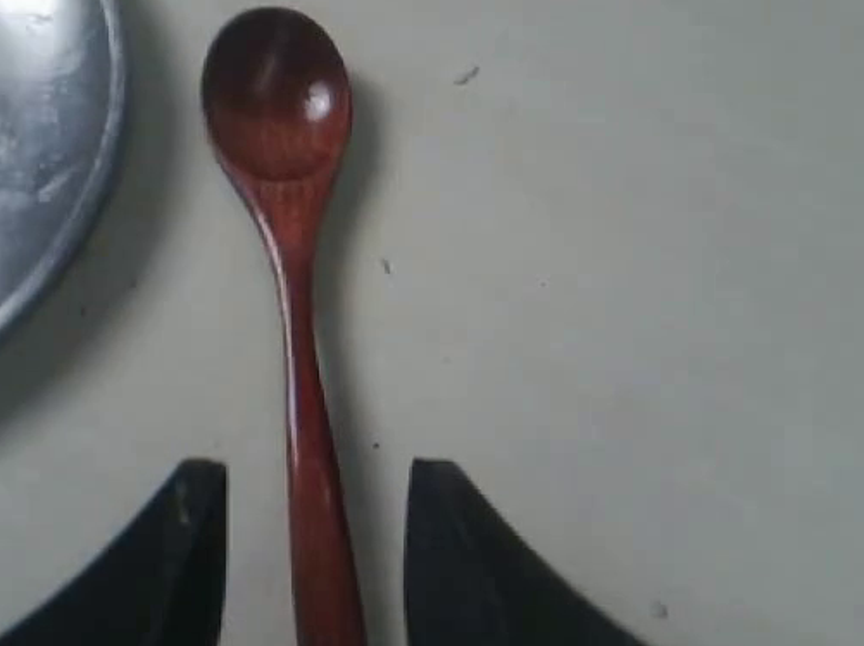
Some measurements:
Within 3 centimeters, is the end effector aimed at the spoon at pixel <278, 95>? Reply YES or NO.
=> NO
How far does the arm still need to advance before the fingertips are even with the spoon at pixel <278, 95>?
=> Around 0.127 meters
